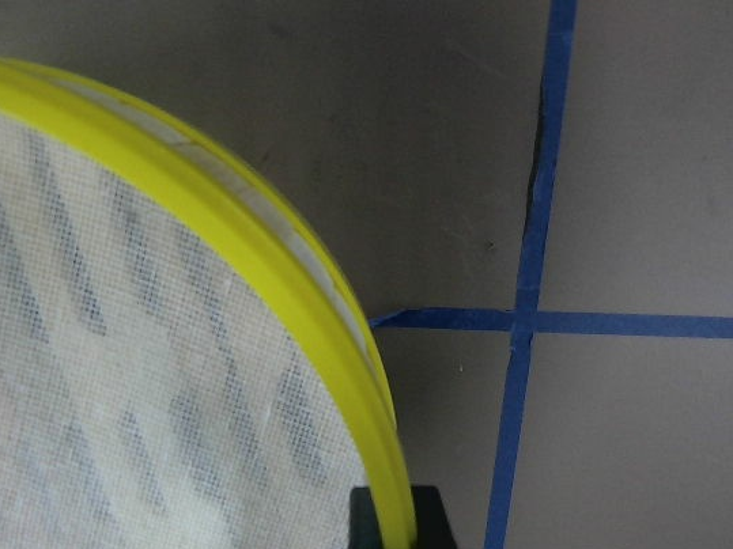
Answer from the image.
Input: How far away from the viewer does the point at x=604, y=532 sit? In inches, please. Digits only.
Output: 12.1
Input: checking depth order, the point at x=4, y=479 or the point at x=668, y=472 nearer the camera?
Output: point at x=4, y=479
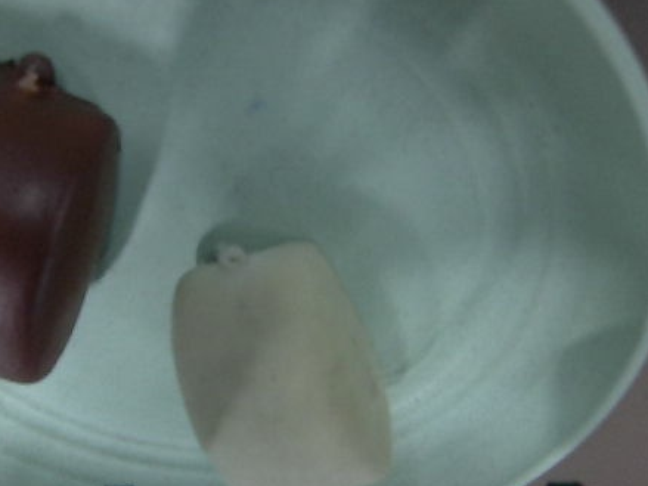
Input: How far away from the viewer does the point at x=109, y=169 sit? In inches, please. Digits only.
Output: 5.0
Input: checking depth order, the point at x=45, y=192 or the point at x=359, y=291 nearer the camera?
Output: point at x=45, y=192
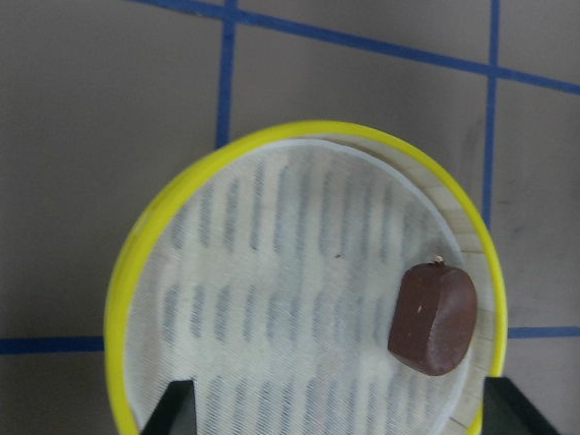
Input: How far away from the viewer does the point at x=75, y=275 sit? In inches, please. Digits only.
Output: 12.7
